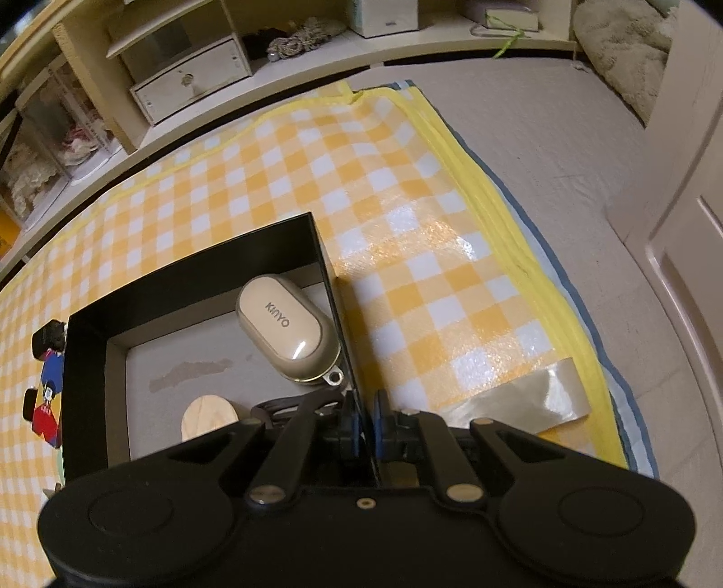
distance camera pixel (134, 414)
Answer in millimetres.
The distance between the lens and pixel (134, 414) is 201 millimetres.
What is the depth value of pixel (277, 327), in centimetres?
From the lens, pixel (277, 327) is about 17.6 centimetres away.
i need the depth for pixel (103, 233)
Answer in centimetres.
From where the picture was taken, pixel (103, 233) is about 27.0 centimetres away.
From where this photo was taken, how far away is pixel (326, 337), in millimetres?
Along the camera's viewing axis, pixel (326, 337) is 172 millimetres out.
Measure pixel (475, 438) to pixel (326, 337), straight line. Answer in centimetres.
Measured point to point, pixel (475, 438) and pixel (326, 337) are 10.6 centimetres apart.
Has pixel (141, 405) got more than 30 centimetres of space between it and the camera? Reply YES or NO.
NO.
